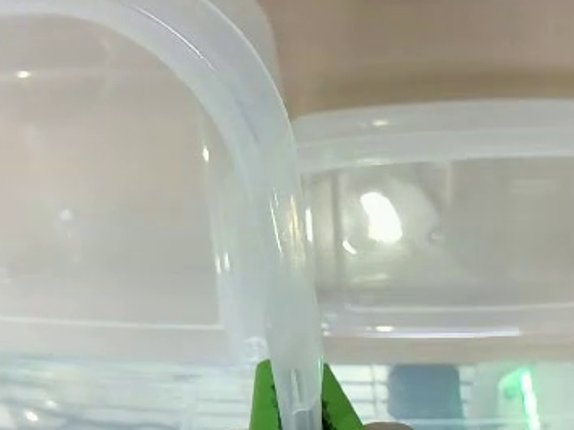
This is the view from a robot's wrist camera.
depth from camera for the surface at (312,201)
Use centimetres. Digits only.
34.2

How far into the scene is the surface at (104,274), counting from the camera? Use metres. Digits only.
0.355

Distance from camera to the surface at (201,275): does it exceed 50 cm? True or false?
False.

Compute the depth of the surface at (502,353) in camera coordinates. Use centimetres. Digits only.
39.1

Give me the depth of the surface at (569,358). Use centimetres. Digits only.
38.6

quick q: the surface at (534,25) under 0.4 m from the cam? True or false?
True.

